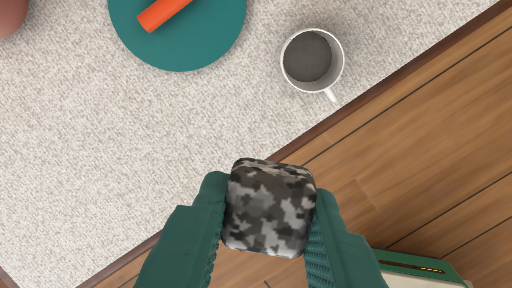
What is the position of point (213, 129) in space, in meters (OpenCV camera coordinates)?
(-0.059, -0.020, 0.629)

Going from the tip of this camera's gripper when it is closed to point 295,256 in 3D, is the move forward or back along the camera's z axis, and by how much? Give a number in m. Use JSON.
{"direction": "back", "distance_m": 0.025}

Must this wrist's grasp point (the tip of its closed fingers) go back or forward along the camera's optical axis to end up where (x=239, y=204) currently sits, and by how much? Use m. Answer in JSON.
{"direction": "back", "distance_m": 0.031}

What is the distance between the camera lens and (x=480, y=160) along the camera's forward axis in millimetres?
1393

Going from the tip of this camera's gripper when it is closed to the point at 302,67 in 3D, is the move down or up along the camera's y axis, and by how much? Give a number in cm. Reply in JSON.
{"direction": "up", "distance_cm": 13.0}

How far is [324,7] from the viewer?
0.586 metres

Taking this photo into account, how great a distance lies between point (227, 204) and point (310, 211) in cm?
3.3

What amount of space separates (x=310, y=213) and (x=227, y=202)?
3.3 centimetres

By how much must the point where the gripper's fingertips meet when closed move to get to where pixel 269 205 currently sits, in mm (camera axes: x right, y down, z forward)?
(1, -4, -32)

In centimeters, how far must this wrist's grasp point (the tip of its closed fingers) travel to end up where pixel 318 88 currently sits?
35.5

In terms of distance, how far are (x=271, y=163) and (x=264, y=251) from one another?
0.037 meters

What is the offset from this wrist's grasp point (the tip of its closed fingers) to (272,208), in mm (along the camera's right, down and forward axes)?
(2, -3, -31)

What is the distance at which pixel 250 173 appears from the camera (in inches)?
6.92

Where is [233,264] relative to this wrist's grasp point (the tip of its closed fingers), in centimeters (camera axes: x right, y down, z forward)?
(-8.0, 37.4, 129.6)

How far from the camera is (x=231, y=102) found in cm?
61.9

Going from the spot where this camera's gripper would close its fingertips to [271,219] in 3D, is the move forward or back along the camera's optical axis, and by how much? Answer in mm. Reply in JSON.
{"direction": "back", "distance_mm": 30}

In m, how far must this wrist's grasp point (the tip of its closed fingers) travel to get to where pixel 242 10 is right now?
0.424

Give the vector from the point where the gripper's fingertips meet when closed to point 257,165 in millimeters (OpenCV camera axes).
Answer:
(-4, -19, -20)

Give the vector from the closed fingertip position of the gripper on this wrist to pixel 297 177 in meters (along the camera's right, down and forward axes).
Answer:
(0.012, -0.014, -0.028)

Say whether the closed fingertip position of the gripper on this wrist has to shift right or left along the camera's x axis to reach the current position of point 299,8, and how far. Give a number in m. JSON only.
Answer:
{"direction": "right", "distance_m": 0.052}
